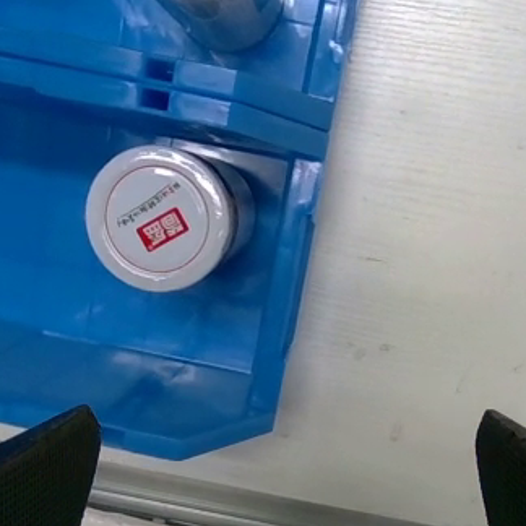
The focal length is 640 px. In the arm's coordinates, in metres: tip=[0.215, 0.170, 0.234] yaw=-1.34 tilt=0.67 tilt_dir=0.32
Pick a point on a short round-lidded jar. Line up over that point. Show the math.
Short round-lidded jar: pixel (169, 213)
Going straight down, the gripper lands at: (328, 297)
Offset right in the picture ≈ -0.063 m
Offset up in the picture ≈ 0.048 m
Picture right, in the arm's axes = (cos(yaw), sin(yaw)) = (cos(-1.34), sin(-1.34)) = (0.229, -0.973)
Picture up, in the arm's axes = (-sin(yaw), cos(yaw)) = (0.973, 0.229)
Move = offset right · picture right + offset up · picture up = -0.063 · (0.229, -0.973) + 0.048 · (0.973, 0.229) = (0.032, 0.072) m
Target = tip + move = (0.215, 0.170) + (0.032, 0.072) = (0.247, 0.242) m
Distance to move = √(0.032² + 0.072²) = 0.079 m
Lined up before the move (within 0.02 m)? 0.079 ≥ 0.02, so no
